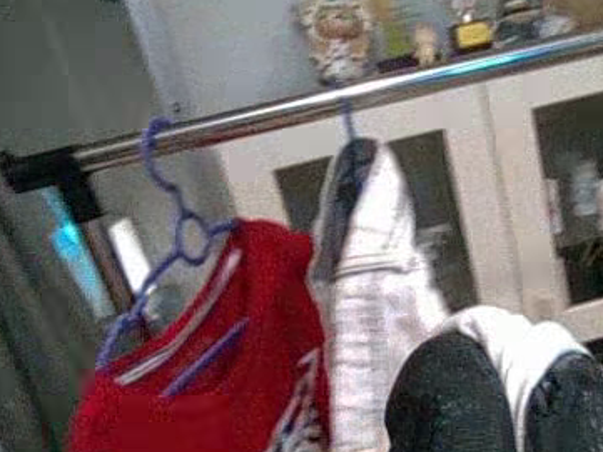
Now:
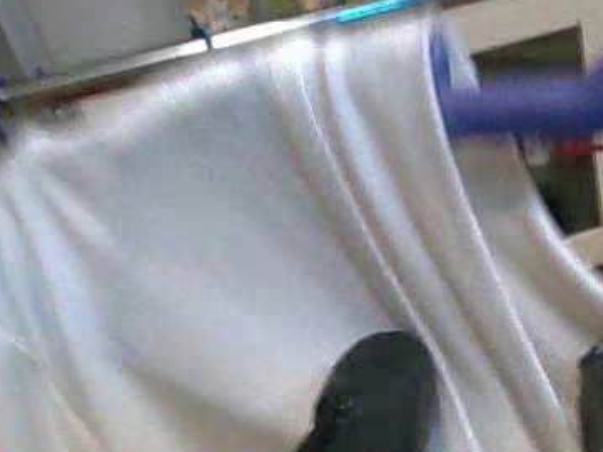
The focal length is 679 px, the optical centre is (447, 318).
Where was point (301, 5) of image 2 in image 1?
[417, 49]
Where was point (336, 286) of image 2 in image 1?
hidden
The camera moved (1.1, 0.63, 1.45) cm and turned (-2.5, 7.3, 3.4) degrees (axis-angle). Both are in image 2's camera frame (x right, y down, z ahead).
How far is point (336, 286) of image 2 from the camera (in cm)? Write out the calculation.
Match in image 1: hidden, so can't triangulate
Depth ≈ 11.0 cm
